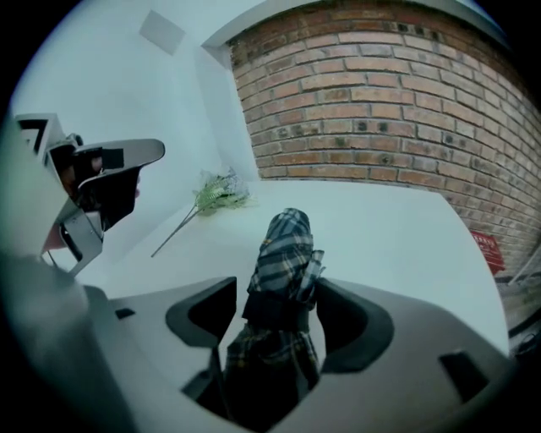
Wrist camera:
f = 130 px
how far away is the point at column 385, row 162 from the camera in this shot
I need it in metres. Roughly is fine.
Somewhere near 0.39 metres.

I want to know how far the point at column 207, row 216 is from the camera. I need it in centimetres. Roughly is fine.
33 centimetres from the camera.

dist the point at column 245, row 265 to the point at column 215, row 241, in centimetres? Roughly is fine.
Estimated: 10 centimetres.

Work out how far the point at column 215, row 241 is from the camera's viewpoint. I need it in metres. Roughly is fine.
I'd say 0.24 metres.

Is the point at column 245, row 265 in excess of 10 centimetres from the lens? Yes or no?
Yes

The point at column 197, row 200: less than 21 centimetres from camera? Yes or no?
No

